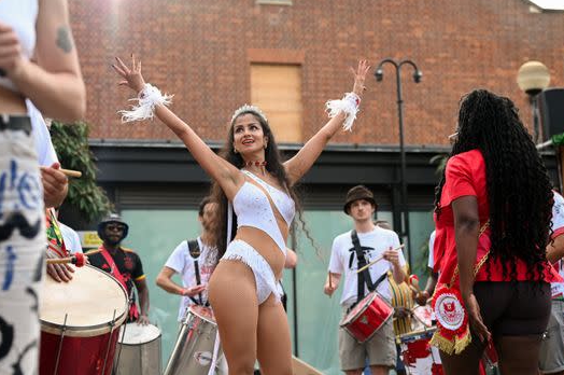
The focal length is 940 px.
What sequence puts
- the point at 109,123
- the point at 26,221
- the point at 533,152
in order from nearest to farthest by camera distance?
the point at 26,221 → the point at 533,152 → the point at 109,123

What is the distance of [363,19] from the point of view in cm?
2303

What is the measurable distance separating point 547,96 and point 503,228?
13.2m

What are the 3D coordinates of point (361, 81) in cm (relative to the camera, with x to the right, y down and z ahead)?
(54, -73, 646)

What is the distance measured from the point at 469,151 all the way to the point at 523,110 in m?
18.9

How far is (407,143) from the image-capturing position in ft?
72.2

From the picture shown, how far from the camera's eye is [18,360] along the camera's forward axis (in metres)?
2.35

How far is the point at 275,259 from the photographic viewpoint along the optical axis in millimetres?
5531

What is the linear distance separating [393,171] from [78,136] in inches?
246

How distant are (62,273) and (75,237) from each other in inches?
80.6

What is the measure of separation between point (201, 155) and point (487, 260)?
175cm

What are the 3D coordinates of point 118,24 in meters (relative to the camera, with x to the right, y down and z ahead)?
(-3.73, -3.73, 21.61)

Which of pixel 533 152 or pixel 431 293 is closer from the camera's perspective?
pixel 533 152

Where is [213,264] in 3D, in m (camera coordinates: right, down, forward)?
(-0.52, 0.59, 7.21)

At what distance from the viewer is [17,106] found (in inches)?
97.0

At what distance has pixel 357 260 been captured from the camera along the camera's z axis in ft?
32.1

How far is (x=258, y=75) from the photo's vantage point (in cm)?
2189

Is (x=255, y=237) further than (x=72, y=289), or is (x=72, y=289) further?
(x=255, y=237)

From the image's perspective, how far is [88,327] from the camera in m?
4.06

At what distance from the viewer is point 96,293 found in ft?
14.2

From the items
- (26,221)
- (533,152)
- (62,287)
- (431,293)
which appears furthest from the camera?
(431,293)

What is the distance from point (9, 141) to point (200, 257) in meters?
7.22
